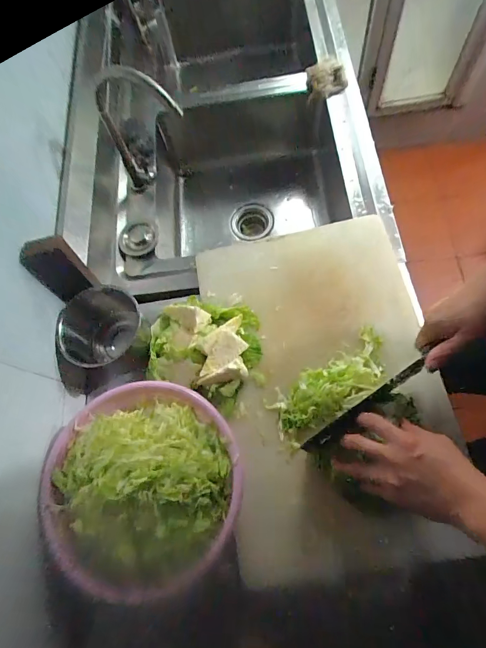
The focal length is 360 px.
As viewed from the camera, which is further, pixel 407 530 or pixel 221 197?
pixel 221 197

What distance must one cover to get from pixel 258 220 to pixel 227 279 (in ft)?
1.20

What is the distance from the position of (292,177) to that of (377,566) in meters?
0.90

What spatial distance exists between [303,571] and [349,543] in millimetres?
75

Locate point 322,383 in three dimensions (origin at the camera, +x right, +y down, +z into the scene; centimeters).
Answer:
(11.9, 8.9, 54.1)

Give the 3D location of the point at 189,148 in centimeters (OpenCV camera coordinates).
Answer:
(-13.6, -44.2, 91.0)

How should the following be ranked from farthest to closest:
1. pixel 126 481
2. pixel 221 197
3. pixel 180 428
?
pixel 221 197, pixel 180 428, pixel 126 481

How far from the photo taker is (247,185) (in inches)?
40.28

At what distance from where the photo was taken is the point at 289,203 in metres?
0.93

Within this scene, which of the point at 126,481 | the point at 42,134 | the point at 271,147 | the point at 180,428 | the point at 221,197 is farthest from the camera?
the point at 221,197

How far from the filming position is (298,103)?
767 mm

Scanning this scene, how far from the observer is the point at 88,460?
0.46m

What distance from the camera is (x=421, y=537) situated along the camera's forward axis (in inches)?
19.20

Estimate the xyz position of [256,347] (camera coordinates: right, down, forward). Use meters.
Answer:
(0.022, 0.039, 0.593)

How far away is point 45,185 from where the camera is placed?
603 millimetres

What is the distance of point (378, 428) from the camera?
0.43 m

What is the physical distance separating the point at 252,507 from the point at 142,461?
0.19m

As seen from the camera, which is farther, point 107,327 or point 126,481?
point 107,327

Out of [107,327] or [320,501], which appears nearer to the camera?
[320,501]

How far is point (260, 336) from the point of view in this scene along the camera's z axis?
0.61 meters

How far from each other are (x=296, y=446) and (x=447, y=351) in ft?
0.81

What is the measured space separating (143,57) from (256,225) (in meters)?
0.49

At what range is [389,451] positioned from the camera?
0.42 metres
